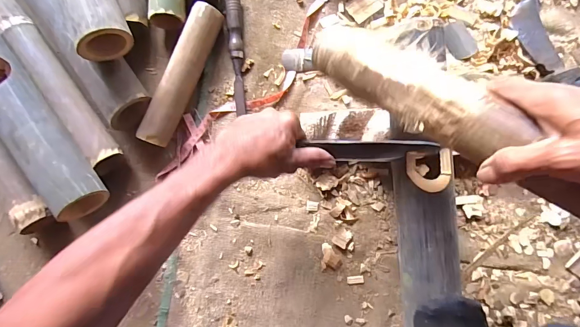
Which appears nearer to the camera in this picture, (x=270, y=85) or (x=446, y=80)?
(x=446, y=80)

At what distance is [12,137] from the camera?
44.4 centimetres

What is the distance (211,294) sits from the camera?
1.792 feet

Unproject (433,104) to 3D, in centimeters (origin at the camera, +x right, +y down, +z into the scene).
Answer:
(13.3, -5.5, 32.9)

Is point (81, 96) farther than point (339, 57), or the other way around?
point (81, 96)

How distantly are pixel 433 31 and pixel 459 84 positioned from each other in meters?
0.120

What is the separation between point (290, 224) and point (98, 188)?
280mm

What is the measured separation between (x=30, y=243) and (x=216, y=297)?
32.4cm

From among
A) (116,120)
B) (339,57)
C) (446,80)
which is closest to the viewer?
(446,80)

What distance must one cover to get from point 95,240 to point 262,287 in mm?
311

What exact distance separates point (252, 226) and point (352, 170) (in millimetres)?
178

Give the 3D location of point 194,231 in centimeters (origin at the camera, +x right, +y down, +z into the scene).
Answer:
(-15.2, 10.8, 55.2)

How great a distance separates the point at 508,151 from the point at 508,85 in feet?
0.210

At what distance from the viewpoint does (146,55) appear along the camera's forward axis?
55.6 cm

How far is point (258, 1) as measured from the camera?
21.98 inches

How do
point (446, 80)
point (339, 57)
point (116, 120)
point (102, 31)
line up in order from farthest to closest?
1. point (116, 120)
2. point (102, 31)
3. point (339, 57)
4. point (446, 80)

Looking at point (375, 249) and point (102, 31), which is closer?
point (102, 31)

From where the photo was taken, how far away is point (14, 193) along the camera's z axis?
1.672ft

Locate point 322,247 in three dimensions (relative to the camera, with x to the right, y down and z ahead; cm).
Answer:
(4.9, 12.7, 53.4)

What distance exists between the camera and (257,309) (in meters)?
0.542

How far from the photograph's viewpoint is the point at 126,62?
53.0 centimetres

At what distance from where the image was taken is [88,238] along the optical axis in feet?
0.943

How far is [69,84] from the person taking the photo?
52.8 cm
